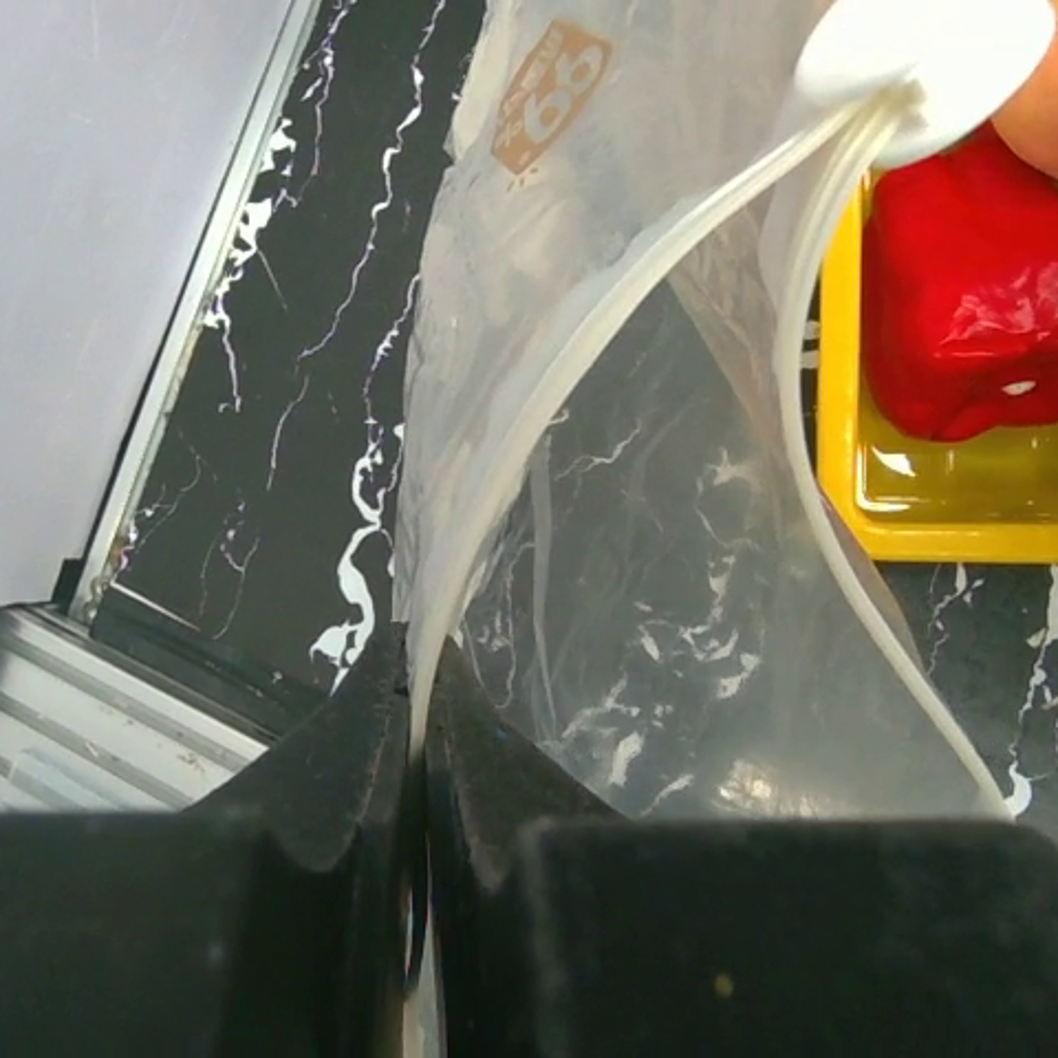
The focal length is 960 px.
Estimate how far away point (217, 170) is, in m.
0.44
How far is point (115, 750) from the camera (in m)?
0.46
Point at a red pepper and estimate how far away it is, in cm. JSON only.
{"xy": [988, 270], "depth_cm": 28.2}
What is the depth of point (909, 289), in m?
0.29
